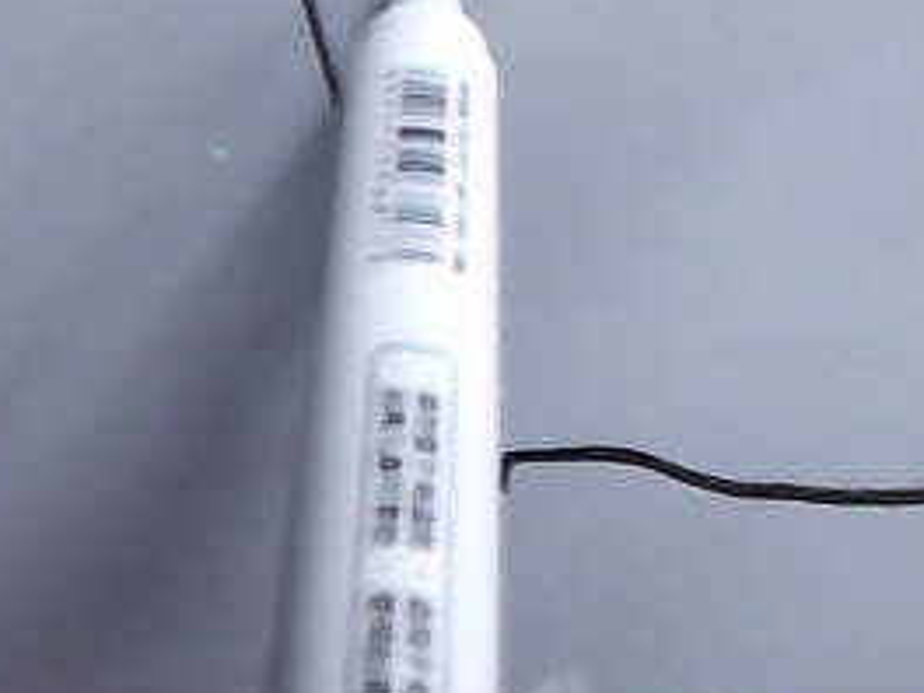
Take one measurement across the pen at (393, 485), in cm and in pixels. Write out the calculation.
True size: about 1.3 cm
Opposite edges: (307, 475), (498, 498)
Size in pixels = sqrt((498 - 307)^2 + (498 - 475)^2) = 192 px
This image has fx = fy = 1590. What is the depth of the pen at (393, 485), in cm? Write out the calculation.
Depth = focal length * true size / size in pixels = 1590 * 1.3 / 192 = 10.8 cm
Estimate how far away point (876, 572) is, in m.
0.18
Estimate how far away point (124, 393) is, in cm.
17.2
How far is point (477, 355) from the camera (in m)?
0.12
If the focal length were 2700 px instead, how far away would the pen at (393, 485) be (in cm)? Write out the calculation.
Depth = focal length * true size / size in pixels = 2700 * 1.3 / 192 = 18.3 cm
